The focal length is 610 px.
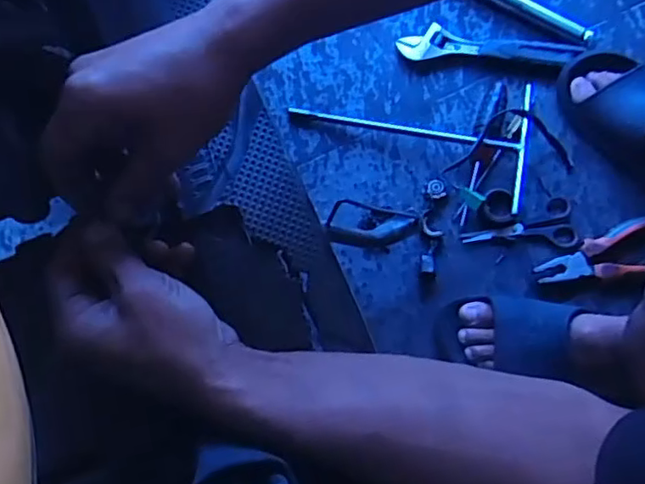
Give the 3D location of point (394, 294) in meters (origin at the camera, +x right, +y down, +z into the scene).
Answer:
(0.085, 0.062, 0.725)

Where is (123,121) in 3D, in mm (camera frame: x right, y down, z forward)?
(-104, -63, 320)

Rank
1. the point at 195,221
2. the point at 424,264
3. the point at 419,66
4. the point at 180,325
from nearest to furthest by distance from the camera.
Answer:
the point at 180,325
the point at 195,221
the point at 424,264
the point at 419,66

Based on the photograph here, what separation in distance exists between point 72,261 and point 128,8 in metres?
0.16

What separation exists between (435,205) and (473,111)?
136 mm

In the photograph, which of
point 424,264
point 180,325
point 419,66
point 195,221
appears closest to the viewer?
point 180,325

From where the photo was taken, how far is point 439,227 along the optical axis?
743 millimetres

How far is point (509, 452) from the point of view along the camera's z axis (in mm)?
337

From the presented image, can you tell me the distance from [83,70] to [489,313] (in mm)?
501

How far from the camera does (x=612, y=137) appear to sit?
2.414 ft

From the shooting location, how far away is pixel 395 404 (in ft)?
1.14

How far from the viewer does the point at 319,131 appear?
2.568ft

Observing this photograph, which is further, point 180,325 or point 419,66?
point 419,66

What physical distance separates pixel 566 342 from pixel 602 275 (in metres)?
0.12

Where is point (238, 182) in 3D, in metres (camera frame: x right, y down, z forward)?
(-0.057, -0.041, 0.422)

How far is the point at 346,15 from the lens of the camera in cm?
36.1

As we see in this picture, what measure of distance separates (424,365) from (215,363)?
0.13m

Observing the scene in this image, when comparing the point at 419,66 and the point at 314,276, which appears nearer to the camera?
the point at 314,276

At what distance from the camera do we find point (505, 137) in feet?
2.48

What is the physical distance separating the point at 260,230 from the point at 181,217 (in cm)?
5.3

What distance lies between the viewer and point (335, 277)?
1.385 feet

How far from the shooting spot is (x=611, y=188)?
73.2cm

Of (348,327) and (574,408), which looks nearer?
(574,408)
